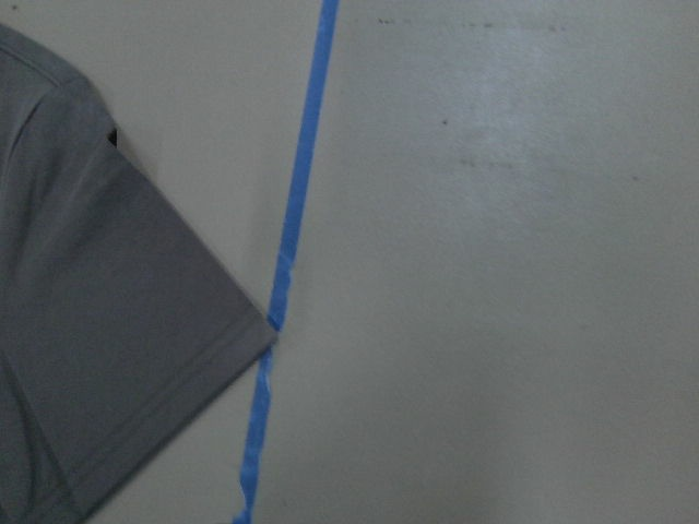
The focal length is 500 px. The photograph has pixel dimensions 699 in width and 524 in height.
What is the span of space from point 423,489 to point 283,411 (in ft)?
0.26

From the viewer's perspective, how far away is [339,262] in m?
0.27

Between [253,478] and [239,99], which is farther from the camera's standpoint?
[239,99]

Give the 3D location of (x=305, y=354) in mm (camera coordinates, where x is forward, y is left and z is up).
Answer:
(266, 24, -49)

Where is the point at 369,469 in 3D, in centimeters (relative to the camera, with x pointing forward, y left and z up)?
(25.2, -0.9, -10.5)

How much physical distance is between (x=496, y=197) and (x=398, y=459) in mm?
144

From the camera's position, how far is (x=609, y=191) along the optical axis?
261 millimetres

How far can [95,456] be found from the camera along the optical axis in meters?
0.27

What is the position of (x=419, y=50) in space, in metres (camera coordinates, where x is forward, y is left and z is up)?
(0.287, -0.039, 0.119)

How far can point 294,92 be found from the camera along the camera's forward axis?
0.29 meters

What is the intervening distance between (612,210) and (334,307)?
0.15m

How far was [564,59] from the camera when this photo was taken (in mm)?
275

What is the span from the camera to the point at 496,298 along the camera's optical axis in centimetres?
25.9

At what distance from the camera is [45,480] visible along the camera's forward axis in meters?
0.27

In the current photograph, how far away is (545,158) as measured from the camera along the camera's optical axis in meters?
0.27

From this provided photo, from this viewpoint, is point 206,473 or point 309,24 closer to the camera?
point 206,473

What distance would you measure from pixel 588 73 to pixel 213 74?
212 mm

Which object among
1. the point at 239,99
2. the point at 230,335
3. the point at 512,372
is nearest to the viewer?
the point at 512,372

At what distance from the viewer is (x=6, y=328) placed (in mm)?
289

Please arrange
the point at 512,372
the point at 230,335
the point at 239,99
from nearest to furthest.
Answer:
the point at 512,372 < the point at 230,335 < the point at 239,99

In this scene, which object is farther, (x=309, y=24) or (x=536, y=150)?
(x=309, y=24)

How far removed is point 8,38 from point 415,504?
0.37 m

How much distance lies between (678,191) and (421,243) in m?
0.13
